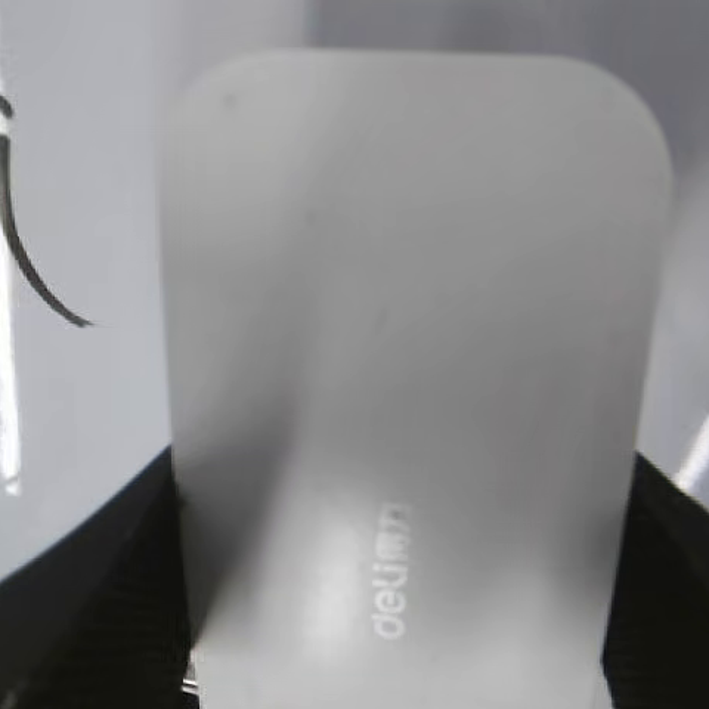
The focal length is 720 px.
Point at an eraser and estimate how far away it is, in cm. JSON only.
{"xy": [411, 371], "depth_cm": 9.5}
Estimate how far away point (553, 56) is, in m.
0.137
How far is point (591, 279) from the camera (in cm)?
9.1
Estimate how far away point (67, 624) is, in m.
0.068
